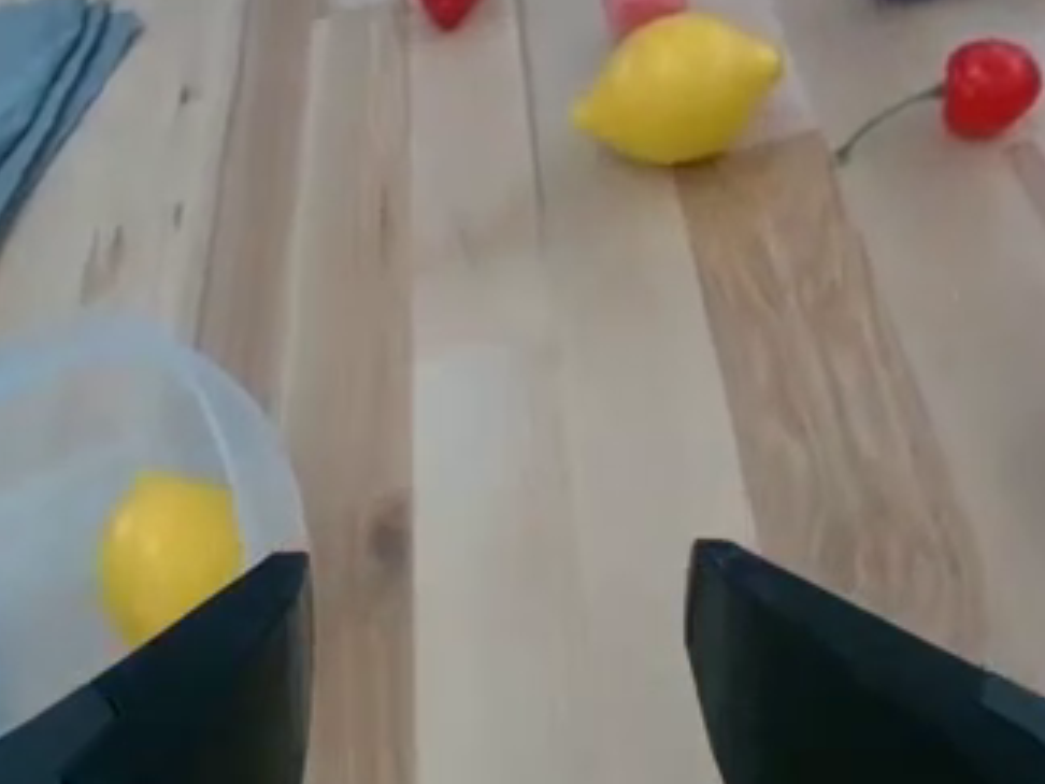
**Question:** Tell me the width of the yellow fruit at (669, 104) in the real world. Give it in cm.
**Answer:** roughly 4.6 cm

